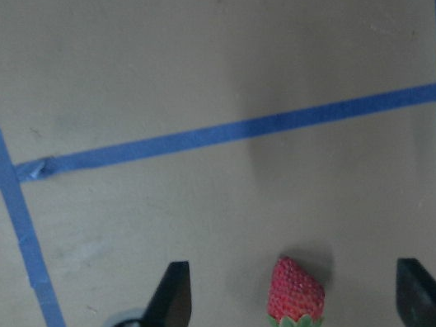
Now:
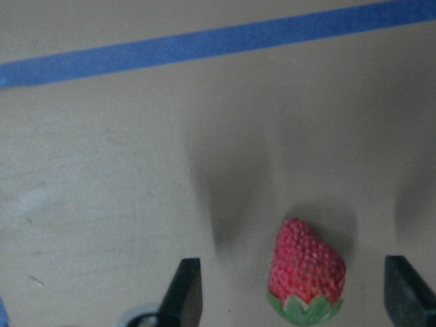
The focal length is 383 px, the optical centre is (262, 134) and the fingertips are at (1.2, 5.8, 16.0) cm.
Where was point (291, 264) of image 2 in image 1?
[284, 292]
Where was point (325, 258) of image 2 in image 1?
[309, 287]
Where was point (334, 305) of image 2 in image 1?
[316, 321]
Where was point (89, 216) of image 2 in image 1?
[132, 260]
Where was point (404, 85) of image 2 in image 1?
[364, 157]
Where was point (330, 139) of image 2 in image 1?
[311, 197]
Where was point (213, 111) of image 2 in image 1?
[223, 181]
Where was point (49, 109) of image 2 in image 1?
[105, 184]
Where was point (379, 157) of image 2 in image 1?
[349, 208]
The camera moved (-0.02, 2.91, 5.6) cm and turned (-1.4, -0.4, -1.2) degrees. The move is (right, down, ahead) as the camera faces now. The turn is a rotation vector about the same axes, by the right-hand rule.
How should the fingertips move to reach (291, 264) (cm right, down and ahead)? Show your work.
Same point in image 1: (284, 292)
Lens distortion: small
With the camera's turn undone = (284, 292) rotated by (1.4, 0.4, 1.2) degrees = (283, 282)
Parallax in y = 282 − 264 = 18 px
Pixels from centre = 282 − 134 = 148 px
Depth = (focal length × move down − pixels from centre × move ahead) / parallax = (383 × 2.91 − 148 × 5.6) / 18 = (1114.53 − 828.8) / 18 = 285.73 / 18 = 15.9 cm
Right of the camera = (x − centre x) × depth / focal length = (291 − 262) × 15.9 / 383 = 1.2 cm
Down from the camera = (y − centre y) × depth / focal length = (264 − 134) × 15.9 / 383 = 5.4 cm
Offset = (right, down, depth) − fingertips = (1.2, 5.4, 15.9) − (1.2, 5.8, 16.0) = (0.0, -0.4, -0.1) cm
Between the fingers? yes
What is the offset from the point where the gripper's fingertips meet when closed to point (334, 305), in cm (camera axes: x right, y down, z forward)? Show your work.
Same point in image 1: (316, 321)
Lens distortion: small
With the camera's turn undone = (316, 321) rotated by (1.4, 0.4, 1.2) degrees = (314, 311)
Parallax in x = 314 − 334 = -20 px
Pixels from centre = 314 − 262 = 52 px
Depth = (focal length × move right − pixels from centre × move ahead) / parallax = (383 × (-0.02) − 52 × 5.6) / (-20) = (-7.66 − 291.2) / (-20) = -298.86 / (-20) = 14.9 cm
Right of the camera = (x − centre x) × depth / focal length = (334 − 262) × 14.9 / 383 = 2.8 cm
Down from the camera = (y − centre y) × depth / focal length = (305 − 134) × 14.9 / 383 = 6.7 cm
Offset = (right, down, depth) − fingertips = (2.8, 6.7, 14.9) − (1.2, 5.8, 16.0) = (1.6, 0.9, -1.1) cm
Between the fingers? yes
